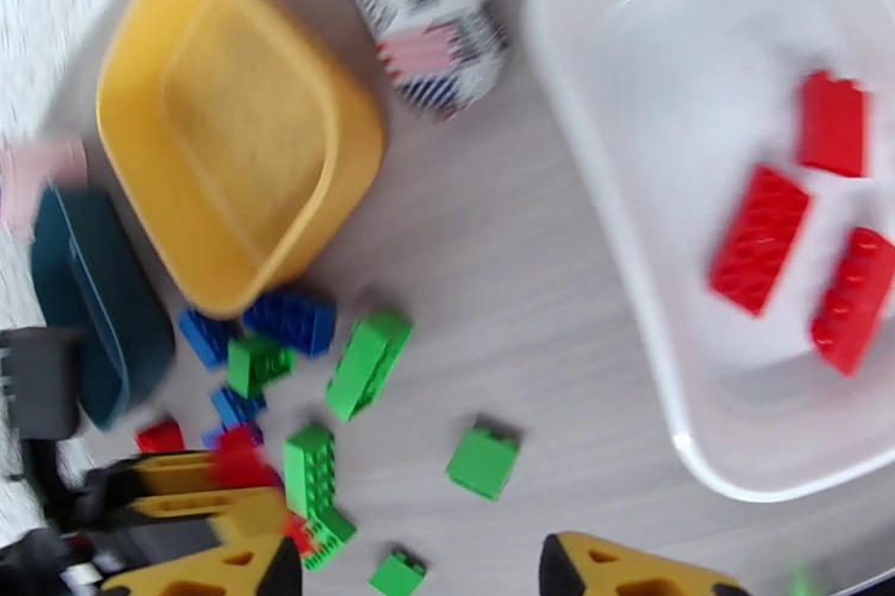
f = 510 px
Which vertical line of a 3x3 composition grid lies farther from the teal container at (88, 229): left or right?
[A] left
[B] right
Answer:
B
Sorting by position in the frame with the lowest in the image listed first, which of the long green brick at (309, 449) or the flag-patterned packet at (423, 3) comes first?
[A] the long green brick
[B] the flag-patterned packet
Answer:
A
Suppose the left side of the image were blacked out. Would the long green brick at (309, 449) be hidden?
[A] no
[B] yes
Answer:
B
